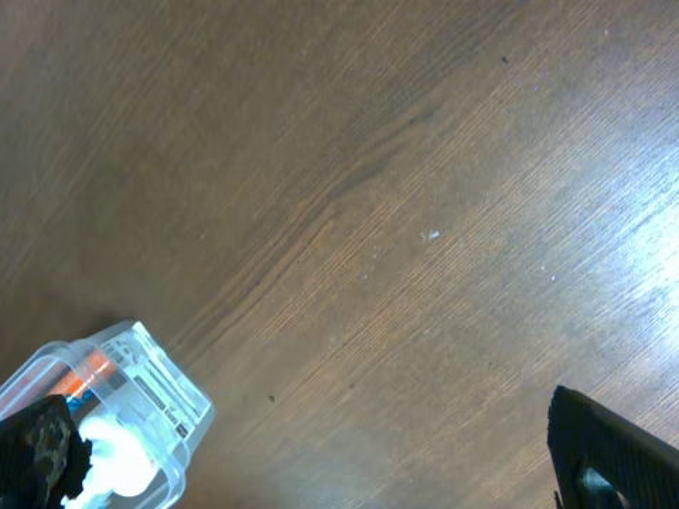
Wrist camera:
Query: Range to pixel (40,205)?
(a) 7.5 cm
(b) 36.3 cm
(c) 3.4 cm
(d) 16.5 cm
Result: b
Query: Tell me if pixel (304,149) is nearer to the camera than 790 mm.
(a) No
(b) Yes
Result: b
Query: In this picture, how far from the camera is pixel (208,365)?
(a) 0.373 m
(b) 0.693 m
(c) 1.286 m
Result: a
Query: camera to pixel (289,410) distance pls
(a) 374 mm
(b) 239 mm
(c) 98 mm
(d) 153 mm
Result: a
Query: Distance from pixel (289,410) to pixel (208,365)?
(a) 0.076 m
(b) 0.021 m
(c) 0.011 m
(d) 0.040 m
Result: a
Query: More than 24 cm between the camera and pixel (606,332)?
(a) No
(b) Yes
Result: b
